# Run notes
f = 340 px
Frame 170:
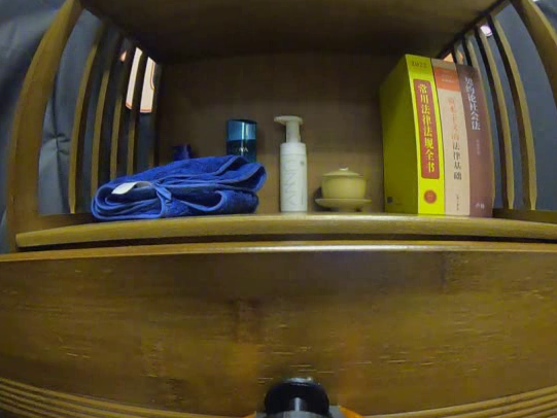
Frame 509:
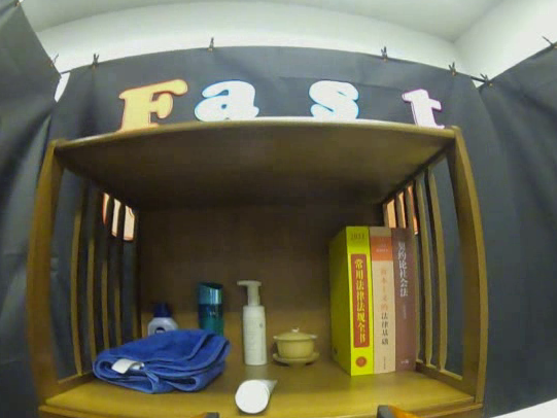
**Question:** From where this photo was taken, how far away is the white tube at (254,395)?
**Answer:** 33.8 centimetres

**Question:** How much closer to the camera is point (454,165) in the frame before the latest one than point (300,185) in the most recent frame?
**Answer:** 25.8 centimetres

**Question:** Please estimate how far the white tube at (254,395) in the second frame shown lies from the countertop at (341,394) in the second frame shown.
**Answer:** 12.7 centimetres

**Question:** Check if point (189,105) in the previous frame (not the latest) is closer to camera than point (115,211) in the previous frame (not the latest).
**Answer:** no

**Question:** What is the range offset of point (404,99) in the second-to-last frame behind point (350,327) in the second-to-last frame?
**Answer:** 35.2 centimetres

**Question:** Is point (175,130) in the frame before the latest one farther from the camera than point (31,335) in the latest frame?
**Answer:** yes

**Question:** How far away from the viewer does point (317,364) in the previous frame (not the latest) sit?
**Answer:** 13.9 centimetres

